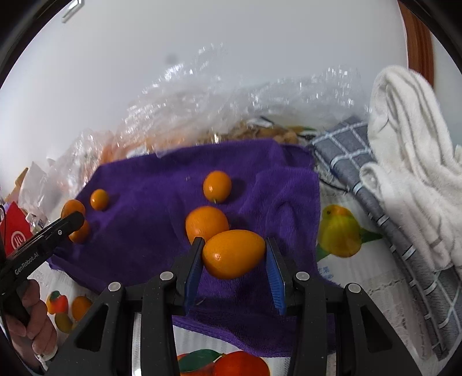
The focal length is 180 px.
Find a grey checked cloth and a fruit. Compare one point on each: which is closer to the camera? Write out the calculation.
Grey checked cloth: pixel (342, 149), depth: about 18.2 cm
Fruit: pixel (231, 253), depth: about 9.8 cm
Depths: 9.8 < 18.2
Closer: fruit
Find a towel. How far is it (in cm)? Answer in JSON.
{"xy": [135, 240], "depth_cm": 18.0}
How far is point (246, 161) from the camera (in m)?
0.223
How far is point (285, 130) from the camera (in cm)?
25.5
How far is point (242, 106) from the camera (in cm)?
19.9
